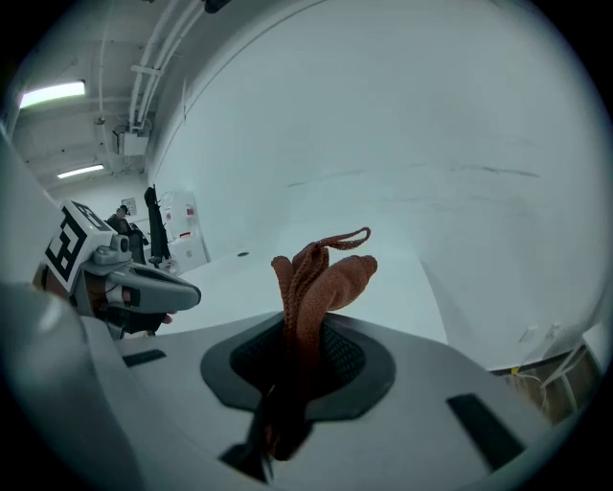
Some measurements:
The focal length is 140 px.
Need to know if pixel (241, 214) is further from the camera than pixel (426, 161). Answer yes or no.
yes
From the camera, how far is pixel (307, 159)? Answer in cm.
It's about 54.8cm away.
does the camera sit more than 80cm from pixel (198, 186)
Answer yes or no.
yes
What's the camera's distance to pixel (307, 325)? Answer in cm.
I'd estimate 7.7cm.
What distance separates pixel (258, 200) from the camera? Answer in cm.
Looks like 74.0cm.
Find the depth of pixel (398, 255). Answer in cm.
Approximately 46.9cm.
